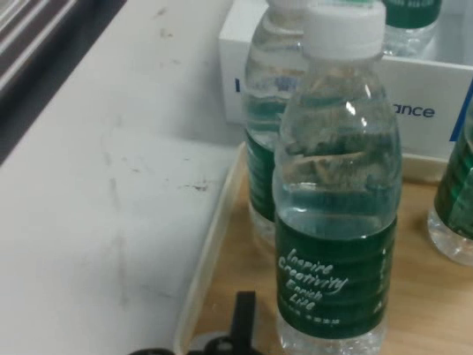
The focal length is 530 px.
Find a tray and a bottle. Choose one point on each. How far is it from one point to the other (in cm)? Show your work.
Tray: pixel (436, 348), depth ≈ 32.3 cm
Bottle: pixel (338, 158), depth ≈ 22.3 cm
Offset in the image plane ≈ 12.5 cm
Depth offset = 32.3 - 22.3 = 10.0 cm
Total distance = sqrt(offset in the image plane^2 + depth offset^2) = sqrt(12.5^2 + 10.0^2) = 16.0 cm
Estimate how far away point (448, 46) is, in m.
0.502
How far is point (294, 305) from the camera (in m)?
0.267
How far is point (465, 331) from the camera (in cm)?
33.0
